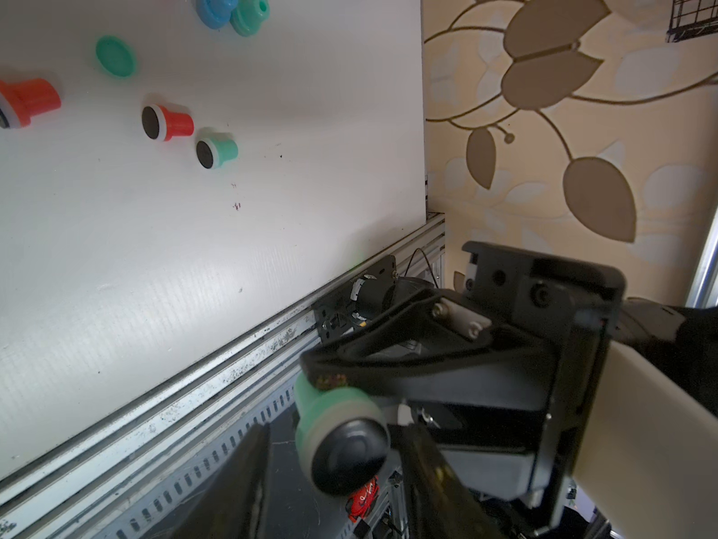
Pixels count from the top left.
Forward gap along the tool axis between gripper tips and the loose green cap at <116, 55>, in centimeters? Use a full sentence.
The forward distance from the fingertips along the gripper's axis to the loose green cap at <116, 55> is 21.1 centimeters.

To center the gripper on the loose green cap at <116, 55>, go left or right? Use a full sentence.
To grasp the loose green cap at <116, 55>, the jaws have to slide left.

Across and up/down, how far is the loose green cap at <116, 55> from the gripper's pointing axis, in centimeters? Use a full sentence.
The in-plane displacement from the gripper axis to the loose green cap at <116, 55> amounts to 17.0 centimeters left and 12.1 centimeters up.

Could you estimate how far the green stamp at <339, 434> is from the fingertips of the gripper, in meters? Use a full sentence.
Measured from the fingertips, the green stamp at <339, 434> is 0.009 meters away.

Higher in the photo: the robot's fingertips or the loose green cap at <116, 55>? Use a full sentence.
In the photo, the loose green cap at <116, 55> appears higher than the robot's fingertips.

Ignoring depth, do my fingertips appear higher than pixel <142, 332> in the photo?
No.

